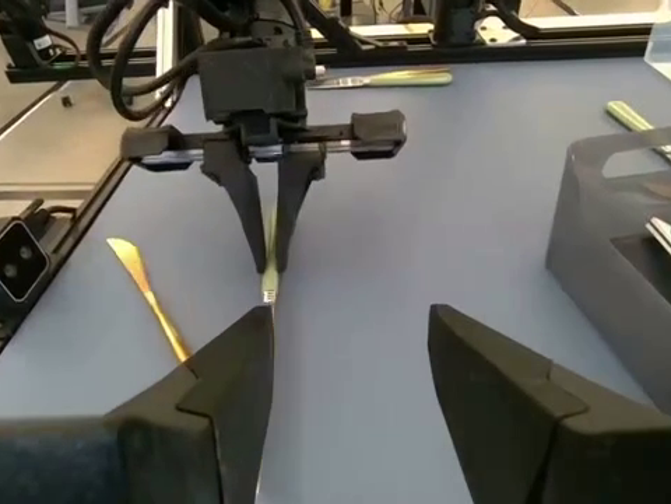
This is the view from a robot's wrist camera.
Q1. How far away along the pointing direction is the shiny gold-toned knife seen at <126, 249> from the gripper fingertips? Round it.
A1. 0.24 m

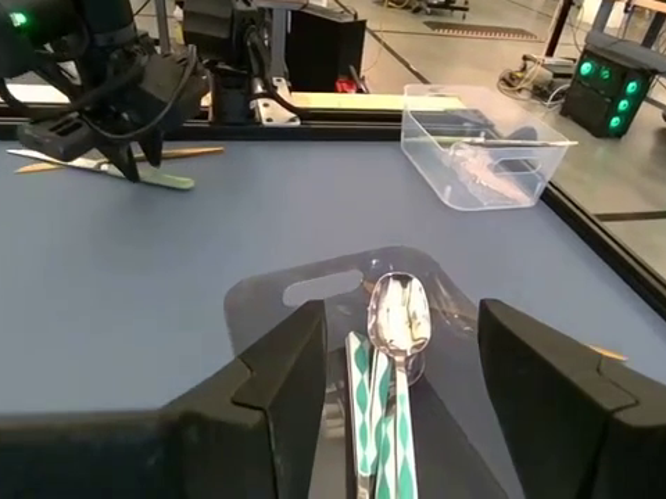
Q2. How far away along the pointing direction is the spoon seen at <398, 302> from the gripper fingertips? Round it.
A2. 0.16 m

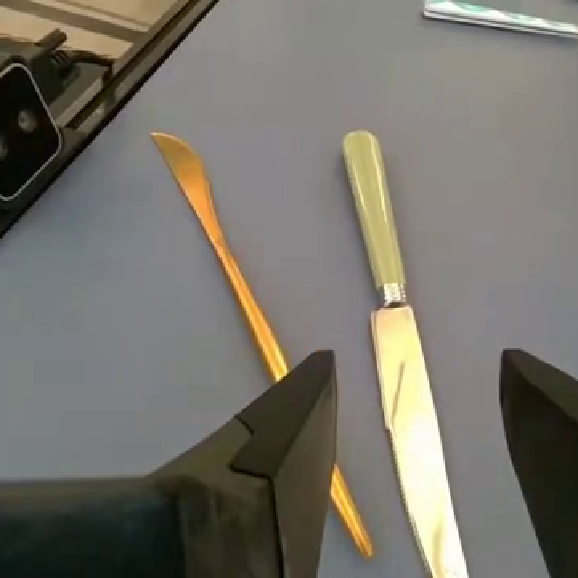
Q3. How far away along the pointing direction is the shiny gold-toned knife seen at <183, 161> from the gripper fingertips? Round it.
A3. 0.17 m

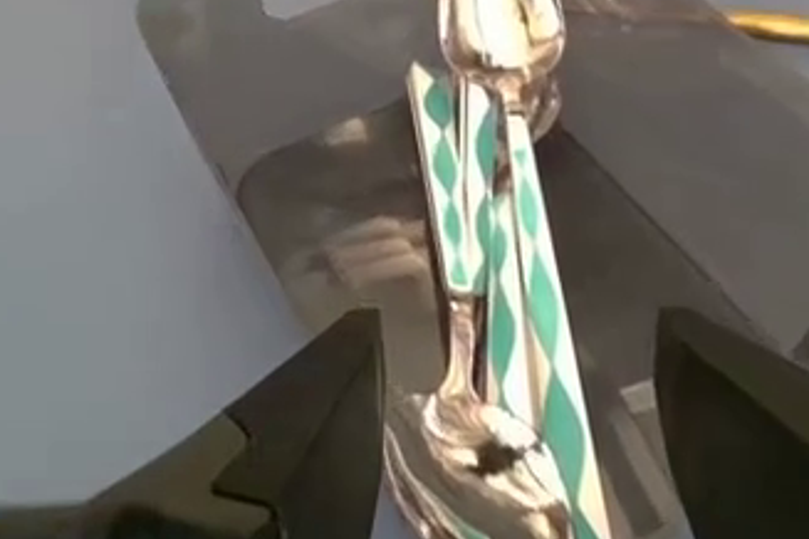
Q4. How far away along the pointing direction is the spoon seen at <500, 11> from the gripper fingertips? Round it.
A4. 0.16 m

